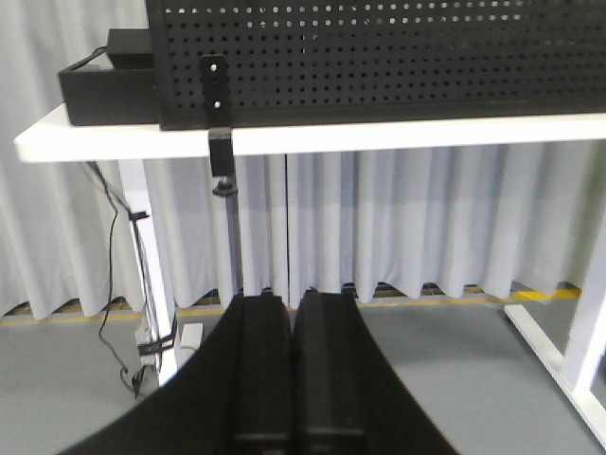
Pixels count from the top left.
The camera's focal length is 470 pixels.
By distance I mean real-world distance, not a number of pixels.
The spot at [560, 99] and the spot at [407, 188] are 76.4 centimeters apart.
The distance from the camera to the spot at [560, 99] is 66.7 centimeters.
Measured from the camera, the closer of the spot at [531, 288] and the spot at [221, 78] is the spot at [221, 78].
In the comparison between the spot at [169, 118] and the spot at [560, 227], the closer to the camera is the spot at [169, 118].
